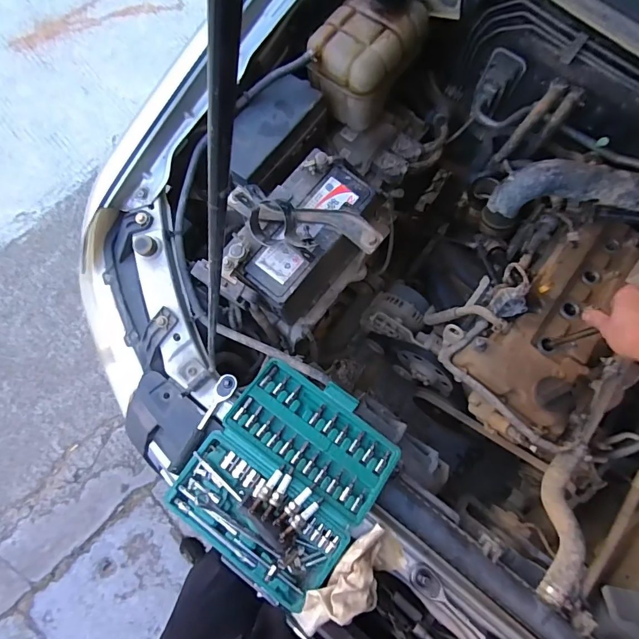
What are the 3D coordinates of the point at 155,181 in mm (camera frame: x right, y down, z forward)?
(-258, -218, 652)

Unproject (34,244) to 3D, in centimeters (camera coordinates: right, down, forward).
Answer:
(-126.4, -33.2, 183.1)

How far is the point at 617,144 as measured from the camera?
2.666ft

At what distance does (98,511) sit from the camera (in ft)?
4.84

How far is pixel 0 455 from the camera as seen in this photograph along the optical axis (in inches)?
60.67

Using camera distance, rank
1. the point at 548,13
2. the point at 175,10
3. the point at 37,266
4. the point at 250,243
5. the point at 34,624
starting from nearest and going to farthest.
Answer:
the point at 250,243, the point at 548,13, the point at 34,624, the point at 37,266, the point at 175,10

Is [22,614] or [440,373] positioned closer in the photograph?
[440,373]

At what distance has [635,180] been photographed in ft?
2.18

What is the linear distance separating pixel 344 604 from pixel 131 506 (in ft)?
4.05

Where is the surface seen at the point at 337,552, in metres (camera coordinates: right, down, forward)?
(0.023, 0.306, 0.542)

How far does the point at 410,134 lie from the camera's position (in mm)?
878

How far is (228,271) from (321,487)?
330 mm

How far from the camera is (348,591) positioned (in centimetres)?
51.0

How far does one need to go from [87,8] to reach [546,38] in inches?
95.16

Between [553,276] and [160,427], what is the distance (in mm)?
730

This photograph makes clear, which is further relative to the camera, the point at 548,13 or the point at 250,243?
the point at 548,13

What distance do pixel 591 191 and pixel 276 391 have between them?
24.00 inches

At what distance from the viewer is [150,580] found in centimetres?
142.3

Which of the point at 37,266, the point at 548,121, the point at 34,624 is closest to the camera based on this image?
the point at 548,121

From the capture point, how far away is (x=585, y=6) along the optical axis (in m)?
0.57

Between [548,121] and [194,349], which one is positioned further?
[548,121]

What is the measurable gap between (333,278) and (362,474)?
0.38m

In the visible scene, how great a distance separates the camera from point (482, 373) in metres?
0.71
